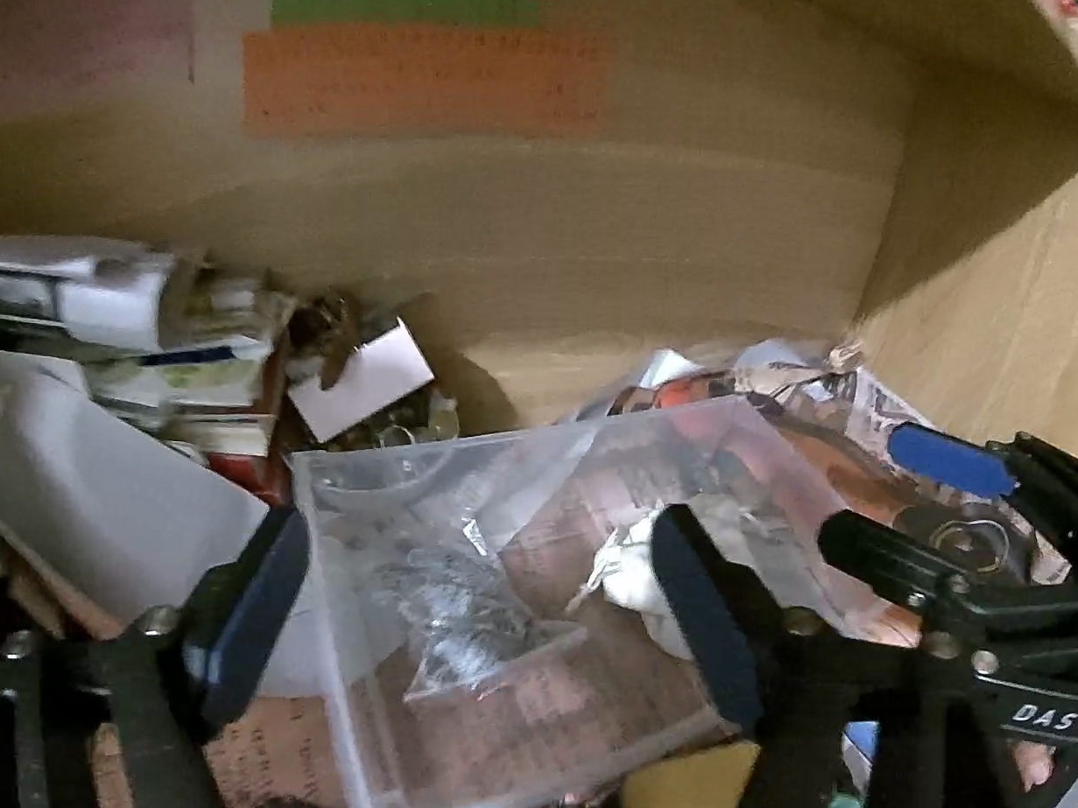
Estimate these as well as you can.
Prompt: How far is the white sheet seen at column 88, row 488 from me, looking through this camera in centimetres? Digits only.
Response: 17.3

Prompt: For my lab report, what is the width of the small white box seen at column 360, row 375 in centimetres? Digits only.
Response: 3.1

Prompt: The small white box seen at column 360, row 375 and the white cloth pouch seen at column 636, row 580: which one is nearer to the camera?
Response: white cloth pouch

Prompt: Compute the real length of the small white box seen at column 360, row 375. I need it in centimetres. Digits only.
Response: 7.2

